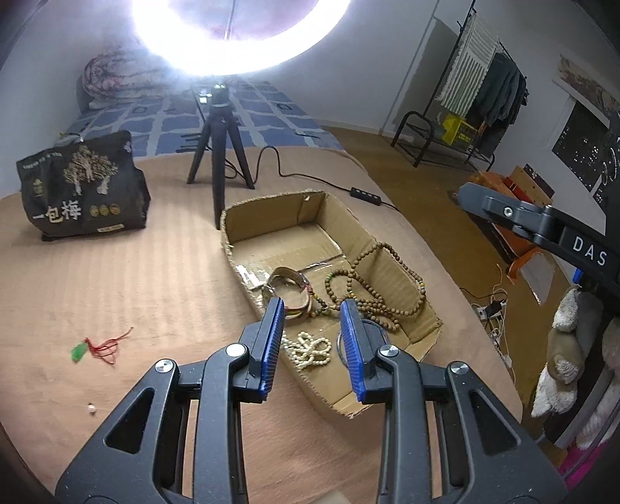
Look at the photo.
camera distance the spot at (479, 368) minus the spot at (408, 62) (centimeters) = -116
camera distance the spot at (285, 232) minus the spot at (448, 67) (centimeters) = -81
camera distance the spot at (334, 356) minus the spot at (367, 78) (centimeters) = -125
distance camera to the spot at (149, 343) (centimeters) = 20
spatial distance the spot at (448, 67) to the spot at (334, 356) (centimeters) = 196
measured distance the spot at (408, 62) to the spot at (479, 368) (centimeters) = 214
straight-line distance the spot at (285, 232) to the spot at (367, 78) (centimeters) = 177
